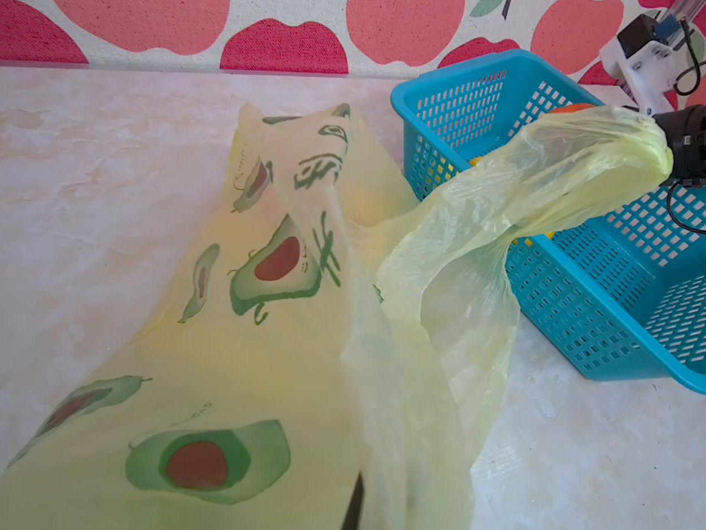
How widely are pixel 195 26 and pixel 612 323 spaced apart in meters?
0.56

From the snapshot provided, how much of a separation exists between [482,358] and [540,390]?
6.4 centimetres

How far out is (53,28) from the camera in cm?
45.6

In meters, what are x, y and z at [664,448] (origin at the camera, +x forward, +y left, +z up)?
(0.319, -0.279, -0.154)

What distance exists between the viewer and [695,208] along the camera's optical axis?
1.239ft

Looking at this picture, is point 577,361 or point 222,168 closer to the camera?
point 577,361

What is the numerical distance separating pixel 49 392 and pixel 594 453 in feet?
1.36

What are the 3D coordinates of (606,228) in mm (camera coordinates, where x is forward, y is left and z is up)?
(455, -327, 44)

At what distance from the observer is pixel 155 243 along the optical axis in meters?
0.35

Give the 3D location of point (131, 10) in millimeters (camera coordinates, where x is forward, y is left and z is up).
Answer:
(459, 259, 282)

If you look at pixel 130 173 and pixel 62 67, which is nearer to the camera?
pixel 130 173

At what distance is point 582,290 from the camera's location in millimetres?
278

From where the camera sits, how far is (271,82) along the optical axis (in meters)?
0.51

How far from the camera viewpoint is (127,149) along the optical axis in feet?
1.32

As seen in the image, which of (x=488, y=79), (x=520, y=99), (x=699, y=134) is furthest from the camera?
(x=520, y=99)

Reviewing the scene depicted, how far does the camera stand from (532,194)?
225 mm

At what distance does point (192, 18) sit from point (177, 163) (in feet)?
0.67

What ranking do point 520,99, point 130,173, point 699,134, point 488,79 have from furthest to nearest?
point 520,99 > point 488,79 > point 130,173 > point 699,134

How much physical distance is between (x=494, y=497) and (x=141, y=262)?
33.3 cm

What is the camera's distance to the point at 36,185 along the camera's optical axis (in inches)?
14.29

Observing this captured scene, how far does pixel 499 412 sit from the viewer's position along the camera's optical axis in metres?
0.31

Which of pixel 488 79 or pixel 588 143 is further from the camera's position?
pixel 488 79

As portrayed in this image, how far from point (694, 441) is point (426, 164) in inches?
13.72
